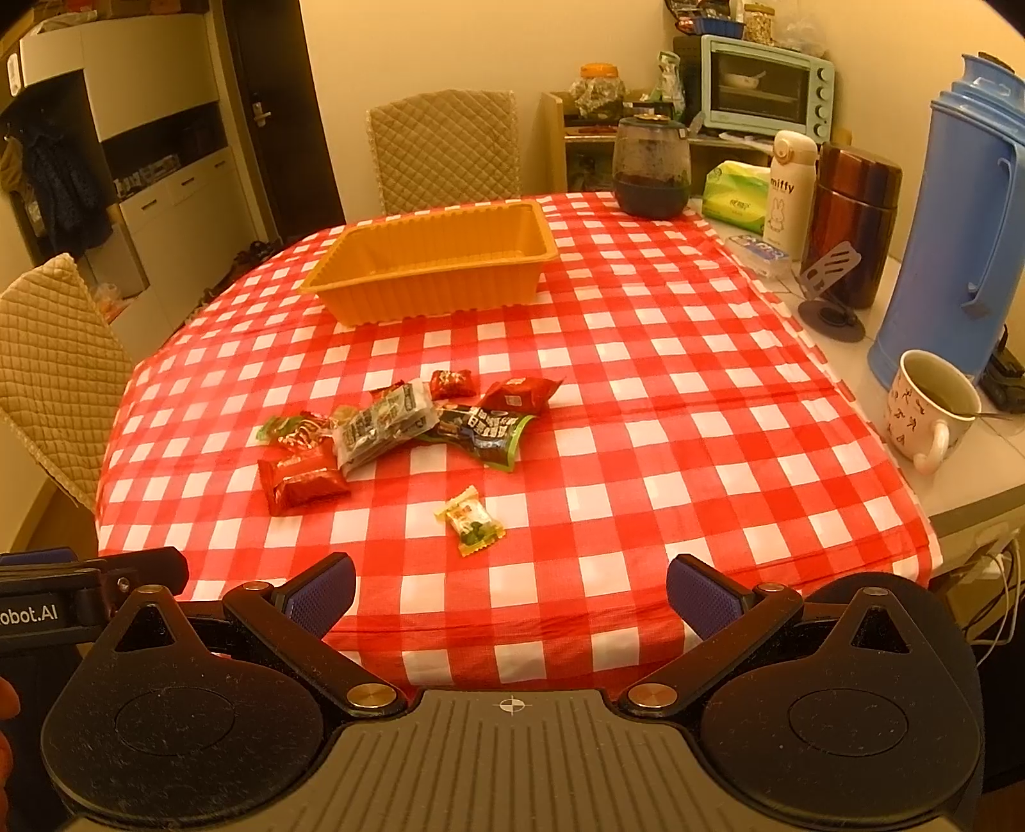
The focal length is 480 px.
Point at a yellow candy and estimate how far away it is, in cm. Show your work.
Position in the image: (471, 520)
Edges: (453, 498), (487, 547)
Apparent span = sqrt((487 - 453)^2 + (547 - 498)^2) = 60 px
Actual span: about 4.1 cm
Depth = focal length * actual span / apparent span = 480 * 4.1 / 60 = 32.8 cm
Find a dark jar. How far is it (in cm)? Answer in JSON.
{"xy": [652, 166], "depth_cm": 62.2}
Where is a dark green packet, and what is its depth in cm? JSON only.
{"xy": [486, 432], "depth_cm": 35.2}
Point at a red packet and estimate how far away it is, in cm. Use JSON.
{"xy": [301, 477], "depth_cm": 32.9}
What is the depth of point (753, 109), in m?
1.027
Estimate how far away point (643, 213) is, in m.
0.679
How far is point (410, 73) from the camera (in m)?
1.189
